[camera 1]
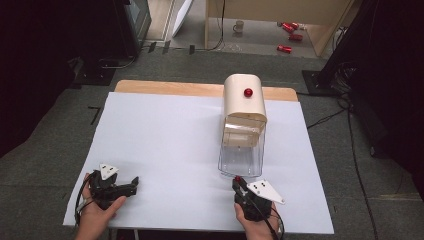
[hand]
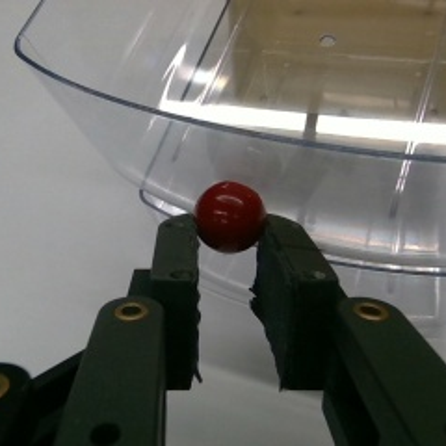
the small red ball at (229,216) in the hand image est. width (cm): 2.0
